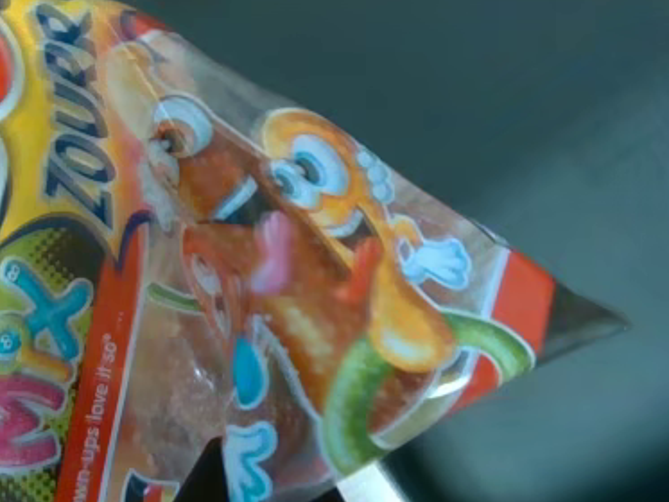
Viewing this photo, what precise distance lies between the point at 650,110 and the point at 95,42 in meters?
0.266

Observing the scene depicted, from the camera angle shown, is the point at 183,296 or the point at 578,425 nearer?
the point at 183,296

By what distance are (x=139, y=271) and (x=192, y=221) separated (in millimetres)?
14

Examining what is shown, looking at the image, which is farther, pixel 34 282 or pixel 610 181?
pixel 610 181

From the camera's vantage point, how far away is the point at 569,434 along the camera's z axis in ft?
0.954

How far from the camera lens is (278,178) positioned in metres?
0.085

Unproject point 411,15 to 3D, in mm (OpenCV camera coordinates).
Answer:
(34, -109, 276)

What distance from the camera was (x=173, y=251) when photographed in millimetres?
91

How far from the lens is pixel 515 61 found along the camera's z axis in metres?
0.281

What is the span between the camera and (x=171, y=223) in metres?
0.090

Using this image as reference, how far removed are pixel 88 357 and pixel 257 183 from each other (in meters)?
0.040

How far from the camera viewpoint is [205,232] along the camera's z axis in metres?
0.085

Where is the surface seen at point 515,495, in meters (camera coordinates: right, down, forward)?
(0.086, 0.118, 0.292)

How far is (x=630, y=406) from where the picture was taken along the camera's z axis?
0.290 meters

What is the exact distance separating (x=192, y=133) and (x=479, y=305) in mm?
49

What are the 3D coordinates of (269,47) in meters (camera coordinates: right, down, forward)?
(-0.031, -0.097, 0.277)

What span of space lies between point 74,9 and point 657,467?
311 millimetres

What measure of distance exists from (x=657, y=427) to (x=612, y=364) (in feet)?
0.117

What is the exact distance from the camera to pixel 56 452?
9.0 cm

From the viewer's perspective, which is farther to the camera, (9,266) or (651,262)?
(651,262)

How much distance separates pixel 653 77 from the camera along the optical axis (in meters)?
0.283
